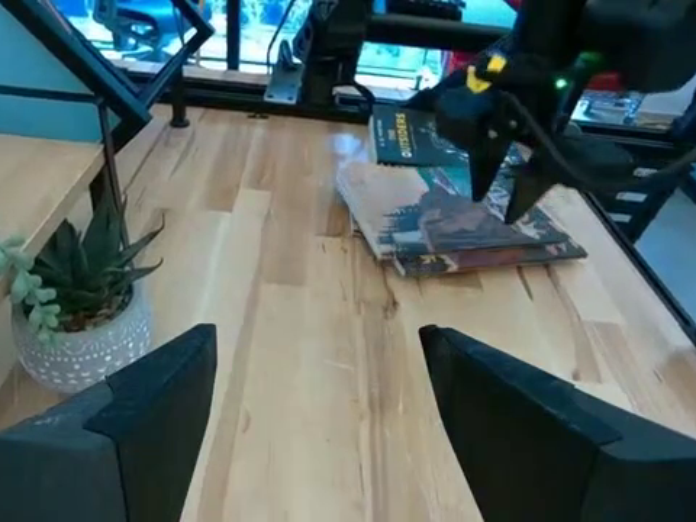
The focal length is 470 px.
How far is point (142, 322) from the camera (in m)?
0.344
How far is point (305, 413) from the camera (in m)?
0.354
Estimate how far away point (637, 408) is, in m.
0.377
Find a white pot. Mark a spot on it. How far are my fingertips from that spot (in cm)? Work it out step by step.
Where the fingertips would meet: pixel (326, 347), depth: about 11.0 cm
White pot: pixel (93, 353), depth: about 31.9 cm
Forward = object depth - fingertip depth = 31.9 - 11.0 = 20.9 cm
Right of the fingertips: about -13.9 cm
Down from the fingertips: about 4.1 cm
Distance = sqrt(forward^2 + right^2 + down^2) = sqrt(20.9^2 + (-13.9)^2 + 4.1^2) = 25.4 cm
